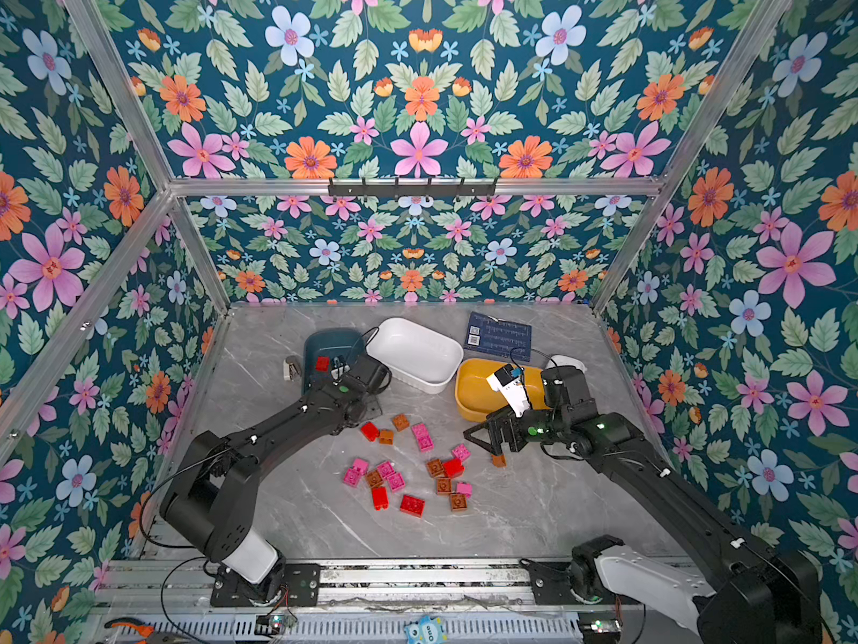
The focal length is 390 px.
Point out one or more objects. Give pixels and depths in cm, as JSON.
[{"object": "red lego brick upright", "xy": [380, 500], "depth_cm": 84.7}, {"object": "orange lego brick", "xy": [401, 423], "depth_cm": 95.6}, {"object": "pink lego brick cluster", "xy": [396, 480], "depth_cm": 86.6}, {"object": "pink double lego brick", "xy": [425, 441], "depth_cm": 93.1}, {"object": "dark blue printed card", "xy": [486, 334], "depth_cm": 113.5}, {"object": "large red lego brick", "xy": [412, 506], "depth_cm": 83.5}]
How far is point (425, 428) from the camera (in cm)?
94.9
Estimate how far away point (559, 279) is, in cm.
119.0
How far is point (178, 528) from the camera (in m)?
0.454
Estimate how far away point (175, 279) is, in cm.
102.1
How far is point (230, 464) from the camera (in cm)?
47.9
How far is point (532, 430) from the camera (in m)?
0.677
